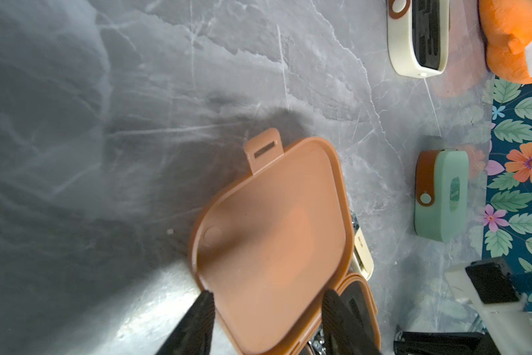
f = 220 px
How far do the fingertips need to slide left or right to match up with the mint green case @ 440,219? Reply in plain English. Close to 7.9 inches right.
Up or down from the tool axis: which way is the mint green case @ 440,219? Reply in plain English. It's down in the gripper's frame.
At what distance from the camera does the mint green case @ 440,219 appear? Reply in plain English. Close to 10.4 inches.
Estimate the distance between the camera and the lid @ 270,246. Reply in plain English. Somewhere near 5.1 inches.
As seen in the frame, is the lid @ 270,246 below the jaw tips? No.
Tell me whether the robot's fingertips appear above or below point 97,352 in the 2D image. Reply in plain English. The robot's fingertips appear above point 97,352 in the 2D image.
